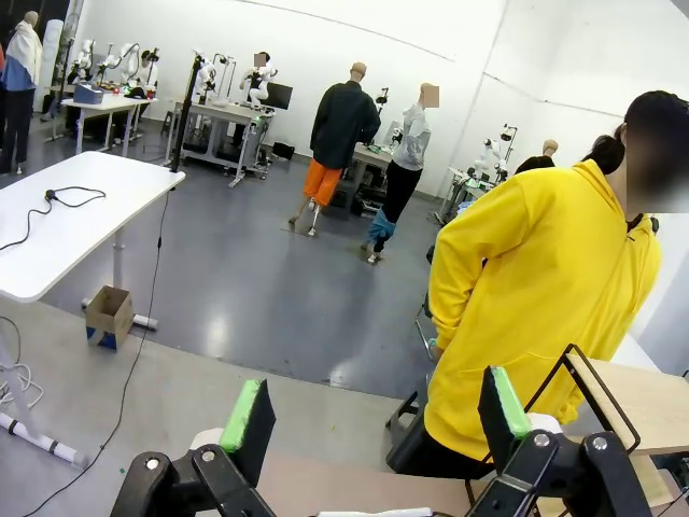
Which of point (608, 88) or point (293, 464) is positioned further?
point (608, 88)

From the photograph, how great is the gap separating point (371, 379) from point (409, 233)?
2999 mm

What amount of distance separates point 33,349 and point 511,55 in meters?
6.801

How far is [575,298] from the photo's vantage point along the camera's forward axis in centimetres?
70.3

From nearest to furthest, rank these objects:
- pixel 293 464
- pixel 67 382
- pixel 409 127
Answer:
pixel 293 464 < pixel 67 382 < pixel 409 127

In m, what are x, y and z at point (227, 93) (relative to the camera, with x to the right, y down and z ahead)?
(-1.992, -2.963, 5.513)

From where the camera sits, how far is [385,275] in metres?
3.766

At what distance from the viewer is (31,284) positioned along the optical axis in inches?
29.61

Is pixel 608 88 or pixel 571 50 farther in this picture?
pixel 571 50

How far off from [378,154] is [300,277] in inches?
76.93

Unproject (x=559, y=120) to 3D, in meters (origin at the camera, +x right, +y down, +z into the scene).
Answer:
(2.744, -2.104, 4.363)

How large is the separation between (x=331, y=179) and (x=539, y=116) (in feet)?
11.358

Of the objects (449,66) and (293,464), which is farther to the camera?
(449,66)

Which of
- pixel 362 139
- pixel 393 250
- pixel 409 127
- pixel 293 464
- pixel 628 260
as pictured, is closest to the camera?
pixel 293 464

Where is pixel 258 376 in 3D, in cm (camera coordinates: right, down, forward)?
(-53.1, 55.5, 211.7)

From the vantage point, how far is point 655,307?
168.8cm

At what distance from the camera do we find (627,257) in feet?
2.271

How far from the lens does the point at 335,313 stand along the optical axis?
291.2 cm

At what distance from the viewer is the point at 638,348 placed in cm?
154.4

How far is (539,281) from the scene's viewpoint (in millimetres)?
709

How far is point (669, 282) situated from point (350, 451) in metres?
1.929

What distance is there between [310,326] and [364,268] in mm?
1234

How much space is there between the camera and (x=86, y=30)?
183.76 inches
